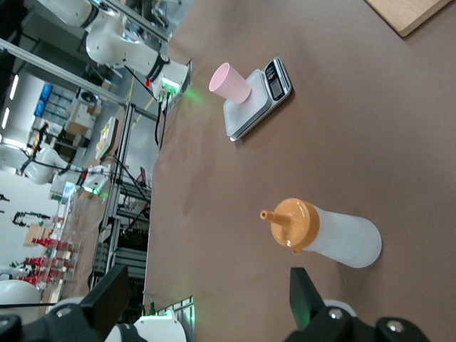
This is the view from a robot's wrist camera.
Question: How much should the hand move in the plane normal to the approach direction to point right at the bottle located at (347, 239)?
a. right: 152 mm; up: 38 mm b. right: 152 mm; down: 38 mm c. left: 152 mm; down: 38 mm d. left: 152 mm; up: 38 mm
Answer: b.

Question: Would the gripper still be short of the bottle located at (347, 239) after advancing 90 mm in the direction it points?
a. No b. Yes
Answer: b.

